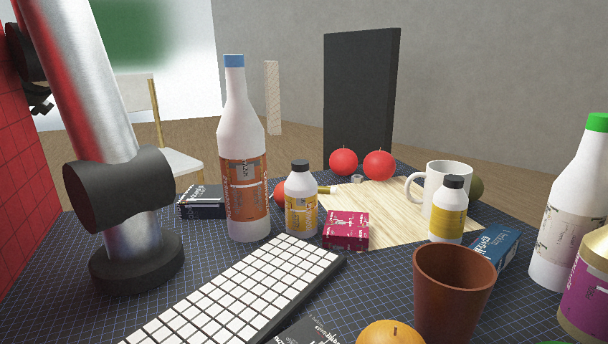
What is the true 3D distance from the bottle at pixel (301, 201) to the cup at pixel (444, 302)?
A. 11.2 cm B. 17.5 cm C. 27.4 cm
C.
Give me the depth of the cup at pixel (444, 302).
A. 3.6 cm B. 31.3 cm C. 7.4 cm D. 15.2 cm
B.
Tell me the distance between the camera and the bottle at pixel (301, 201).
A. 83.0 cm B. 53.5 cm
B.
From where the camera stands, is the point at (75, 274) or the point at (141, 77) closer?
A. the point at (75, 274) B. the point at (141, 77)
A.
What depth does the camera see the point at (96, 62) at?
A. 61.0 cm B. 40.2 cm
B.
Check: the point at (418, 256) nearer than 21 cm to camera?
A. No B. Yes
A.
